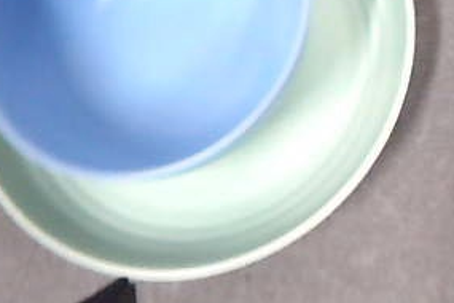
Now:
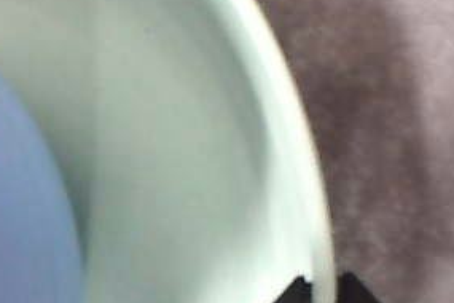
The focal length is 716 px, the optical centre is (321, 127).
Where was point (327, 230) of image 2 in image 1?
[409, 21]
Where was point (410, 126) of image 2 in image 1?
[430, 11]
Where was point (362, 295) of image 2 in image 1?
on the gripper
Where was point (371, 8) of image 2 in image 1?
out of view
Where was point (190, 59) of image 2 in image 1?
out of view
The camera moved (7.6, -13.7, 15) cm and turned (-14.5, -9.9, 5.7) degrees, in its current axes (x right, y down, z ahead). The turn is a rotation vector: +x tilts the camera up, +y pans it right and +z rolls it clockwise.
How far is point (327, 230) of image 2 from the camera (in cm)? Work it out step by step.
In image 1: (409, 21)
Lens distortion: small
Corrected for the turn = (409, 21) rotated by (14.5, 9.9, -5.7) degrees = (529, -200)
Parallax in y = -200 − 230 = -430 px
Pixels from centre = -200 − 127 = -327 px
Depth = (focal length × move down − pixels from centre × move ahead) ÷ parallax = (716 × (-13.7) − (-327) × 15) ÷ (-430) = (-9809.2 − (-4905)) ÷ (-430) = -4904.2 ÷ (-430) = 11.4 cm
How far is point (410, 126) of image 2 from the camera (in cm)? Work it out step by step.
In image 1: (430, 11)
Lens distortion: small
Corrected for the turn = (430, 11) rotated by (14.5, 9.9, -5.7) degrees = (553, -216)
Parallax in y = -216 − 126 = -342 px
Pixels from centre = -216 − 127 = -343 px
Depth = (focal length × move down − pixels from centre × move ahead) ÷ parallax = (716 × (-13.7) − (-343) × 15) ÷ (-342) = (-9809.2 − (-5145)) ÷ (-342) = -4664.2 ÷ (-342) = 13.6 cm
